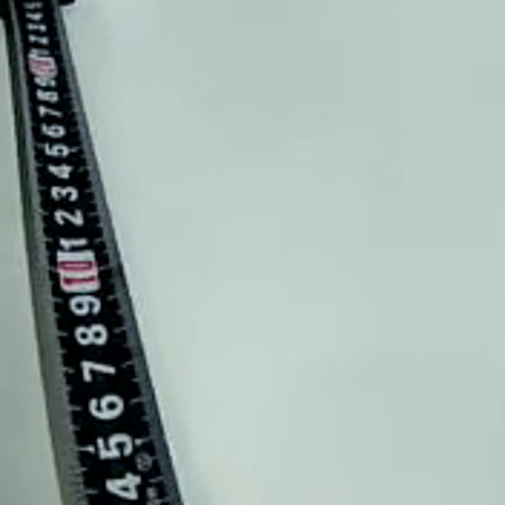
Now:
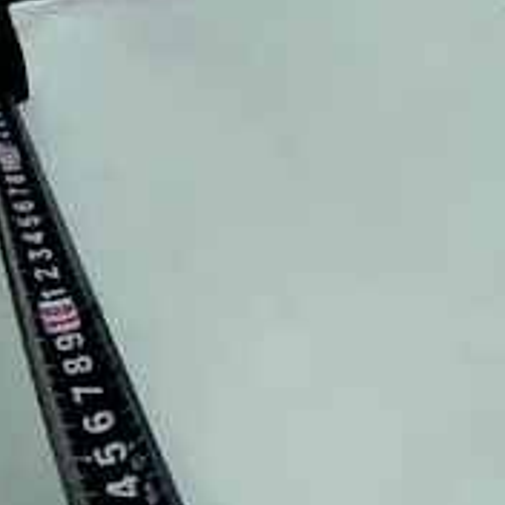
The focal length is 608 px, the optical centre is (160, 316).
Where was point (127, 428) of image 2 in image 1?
[137, 422]
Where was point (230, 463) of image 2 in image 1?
[230, 463]
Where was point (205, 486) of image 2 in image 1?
[199, 483]
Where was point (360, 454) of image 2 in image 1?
[359, 480]
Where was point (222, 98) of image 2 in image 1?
[281, 50]
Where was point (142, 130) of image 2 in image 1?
[191, 65]
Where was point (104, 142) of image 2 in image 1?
[149, 70]
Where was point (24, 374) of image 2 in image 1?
[26, 320]
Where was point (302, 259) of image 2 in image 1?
[339, 253]
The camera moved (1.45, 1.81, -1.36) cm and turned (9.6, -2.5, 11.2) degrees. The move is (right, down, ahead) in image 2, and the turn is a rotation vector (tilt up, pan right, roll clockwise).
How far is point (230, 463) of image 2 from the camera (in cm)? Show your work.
Same point in image 1: (230, 463)
Lens distortion: small
Without the rotation = (230, 463) rotated by (-9.6, 2.5, -11.2) degrees = (301, 557)
Shift in y = 557 − 463 = 94 px
Pixels from centre = 557 − 316 = 241 px
Depth = (focal length × move down − pixels from centre × move ahead) ÷ shift = (608 × 1.81 − 241 × (-1.36)) ÷ 94 = (1100.48 − (-327.76)) ÷ 94 = 1428.24 ÷ 94 = 15.2 cm
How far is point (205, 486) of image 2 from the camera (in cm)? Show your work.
Same point in image 1: (199, 483)
Lens distortion: small
Without the rotation = (199, 483) rotated by (-9.6, 2.5, -11.2) degrees = (273, 585)
Shift in y = 585 − 486 = 99 px
Pixels from centre = 585 − 316 = 269 px
Depth = (focal length × move down − pixels from centre × move ahead) ÷ shift = (608 × 1.81 − 269 × (-1.36)) ÷ 99 = (1100.48 − (-365.84)) ÷ 99 = 1466.32 ÷ 99 = 14.8 cm
